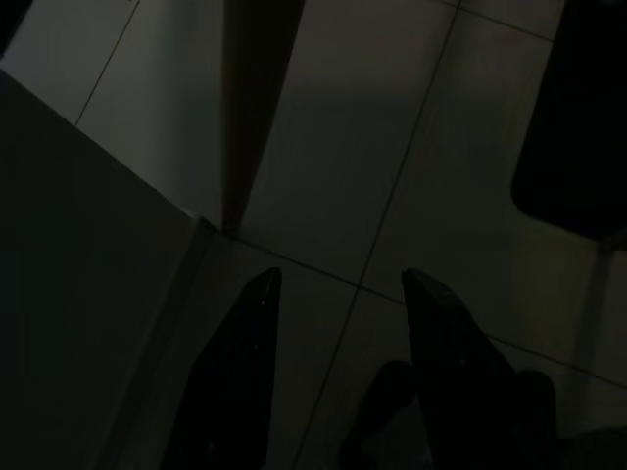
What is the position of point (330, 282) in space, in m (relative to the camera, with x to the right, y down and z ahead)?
(0.023, 0.086, 0.697)

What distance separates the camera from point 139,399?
63.1 centimetres

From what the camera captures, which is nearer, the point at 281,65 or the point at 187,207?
the point at 281,65

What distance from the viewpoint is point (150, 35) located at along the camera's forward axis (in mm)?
800

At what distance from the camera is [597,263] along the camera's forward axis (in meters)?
0.73

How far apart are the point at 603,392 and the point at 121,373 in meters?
0.79

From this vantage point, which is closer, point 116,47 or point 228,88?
point 228,88

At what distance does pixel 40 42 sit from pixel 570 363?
1.18 metres

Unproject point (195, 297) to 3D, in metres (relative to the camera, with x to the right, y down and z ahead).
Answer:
(-0.207, 0.109, 0.679)

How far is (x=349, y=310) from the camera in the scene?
68.9 centimetres

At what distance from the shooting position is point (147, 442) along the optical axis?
620mm

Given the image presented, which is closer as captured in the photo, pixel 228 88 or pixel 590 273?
pixel 228 88

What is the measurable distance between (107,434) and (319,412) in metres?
0.33

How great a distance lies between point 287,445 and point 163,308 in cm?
29.7

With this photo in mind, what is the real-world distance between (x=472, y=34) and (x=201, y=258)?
0.69 metres

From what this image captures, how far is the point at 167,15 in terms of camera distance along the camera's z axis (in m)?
0.81

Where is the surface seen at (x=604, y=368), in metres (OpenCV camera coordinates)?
(0.499, 0.236, 0.691)

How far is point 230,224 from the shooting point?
25.91 inches

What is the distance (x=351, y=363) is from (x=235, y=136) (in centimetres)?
43.7

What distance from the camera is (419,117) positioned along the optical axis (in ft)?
2.53

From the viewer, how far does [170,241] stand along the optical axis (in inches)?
22.88
